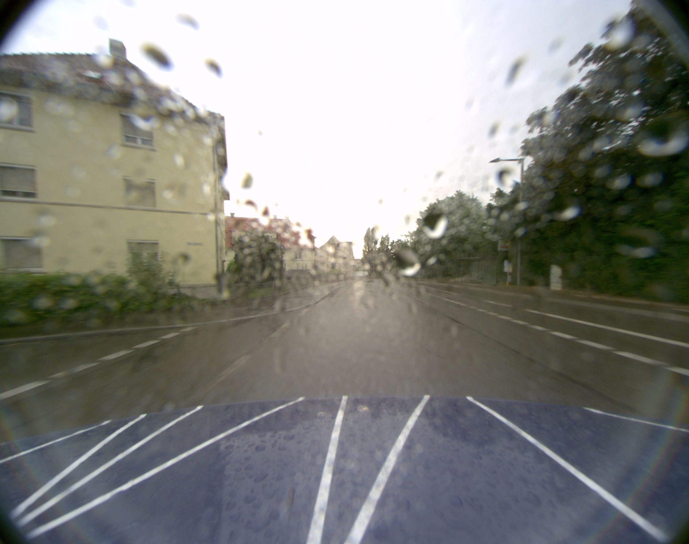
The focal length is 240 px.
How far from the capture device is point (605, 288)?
9.65 m

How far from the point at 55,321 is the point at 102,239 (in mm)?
4400

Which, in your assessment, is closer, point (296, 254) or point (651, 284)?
point (651, 284)

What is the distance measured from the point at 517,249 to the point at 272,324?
633 inches

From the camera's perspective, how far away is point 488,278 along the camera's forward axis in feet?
68.6

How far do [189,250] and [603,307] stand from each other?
674 inches

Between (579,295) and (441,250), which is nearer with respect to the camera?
(579,295)

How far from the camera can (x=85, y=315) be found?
7.90m

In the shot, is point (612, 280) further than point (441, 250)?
No

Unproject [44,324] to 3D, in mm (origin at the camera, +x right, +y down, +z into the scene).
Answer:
(-9278, 1538, 7452)

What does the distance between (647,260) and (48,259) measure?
73.5 ft

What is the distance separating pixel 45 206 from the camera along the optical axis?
9.65m

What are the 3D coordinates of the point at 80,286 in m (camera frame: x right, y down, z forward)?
(-8.49, 0.38, 7.74)

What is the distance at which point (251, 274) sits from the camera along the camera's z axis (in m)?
18.0

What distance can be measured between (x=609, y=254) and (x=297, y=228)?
37.0 m

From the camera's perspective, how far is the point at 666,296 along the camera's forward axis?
24.8 ft

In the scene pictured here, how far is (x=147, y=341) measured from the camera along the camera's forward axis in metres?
6.26

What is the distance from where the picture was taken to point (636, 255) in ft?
28.0

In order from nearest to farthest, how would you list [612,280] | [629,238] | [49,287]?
[49,287] → [629,238] → [612,280]

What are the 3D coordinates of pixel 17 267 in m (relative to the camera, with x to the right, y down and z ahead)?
(-12.93, -0.28, 9.54)

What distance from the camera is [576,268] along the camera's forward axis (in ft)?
37.4

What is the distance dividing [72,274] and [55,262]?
705 mm

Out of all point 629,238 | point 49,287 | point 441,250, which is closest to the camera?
point 49,287
